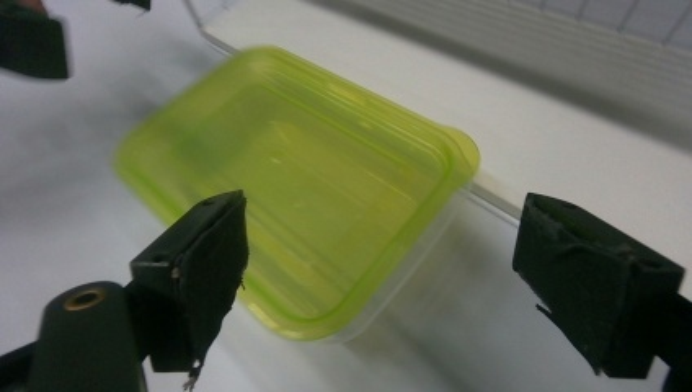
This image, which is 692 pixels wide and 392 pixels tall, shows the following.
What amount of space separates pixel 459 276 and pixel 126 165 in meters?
0.219

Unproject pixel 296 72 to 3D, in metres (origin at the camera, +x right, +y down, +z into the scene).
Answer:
(-0.033, -0.083, 0.240)

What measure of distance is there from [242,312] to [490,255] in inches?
4.99

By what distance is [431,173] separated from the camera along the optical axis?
0.202 metres

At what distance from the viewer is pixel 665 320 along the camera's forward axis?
2.50 inches

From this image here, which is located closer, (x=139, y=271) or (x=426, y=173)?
(x=139, y=271)

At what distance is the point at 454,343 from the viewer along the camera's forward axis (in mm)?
157

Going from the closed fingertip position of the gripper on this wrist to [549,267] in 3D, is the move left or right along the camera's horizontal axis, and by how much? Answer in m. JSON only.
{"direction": "right", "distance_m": 0.037}

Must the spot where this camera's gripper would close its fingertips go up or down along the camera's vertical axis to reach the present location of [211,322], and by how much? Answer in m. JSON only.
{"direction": "down", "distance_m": 0.019}

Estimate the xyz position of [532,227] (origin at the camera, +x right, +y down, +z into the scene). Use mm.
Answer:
(46, 8, 86)

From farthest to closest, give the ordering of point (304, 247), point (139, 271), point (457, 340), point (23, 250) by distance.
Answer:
point (23, 250)
point (304, 247)
point (457, 340)
point (139, 271)

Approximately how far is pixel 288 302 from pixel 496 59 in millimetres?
197

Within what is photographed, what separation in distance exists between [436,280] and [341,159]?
0.299 feet

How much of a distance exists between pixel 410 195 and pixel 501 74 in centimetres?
10.0

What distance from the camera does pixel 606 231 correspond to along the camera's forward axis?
2.89 inches

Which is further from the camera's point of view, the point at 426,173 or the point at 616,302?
the point at 426,173

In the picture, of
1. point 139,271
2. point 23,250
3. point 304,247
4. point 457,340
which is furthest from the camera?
point 23,250

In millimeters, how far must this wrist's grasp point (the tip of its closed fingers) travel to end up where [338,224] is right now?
85

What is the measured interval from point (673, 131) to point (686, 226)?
0.185ft

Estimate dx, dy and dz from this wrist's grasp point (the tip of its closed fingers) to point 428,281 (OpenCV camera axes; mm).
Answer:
(32, 36, 61)

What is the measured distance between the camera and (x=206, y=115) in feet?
0.824

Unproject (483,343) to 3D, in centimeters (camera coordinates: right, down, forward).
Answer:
(6.1, 6.5, 15.6)

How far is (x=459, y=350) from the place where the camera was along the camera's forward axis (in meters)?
0.156

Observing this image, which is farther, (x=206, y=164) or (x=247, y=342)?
(x=206, y=164)

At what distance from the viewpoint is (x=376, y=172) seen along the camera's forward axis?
0.689ft

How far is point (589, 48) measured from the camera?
223mm

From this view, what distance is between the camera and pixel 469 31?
24.6cm
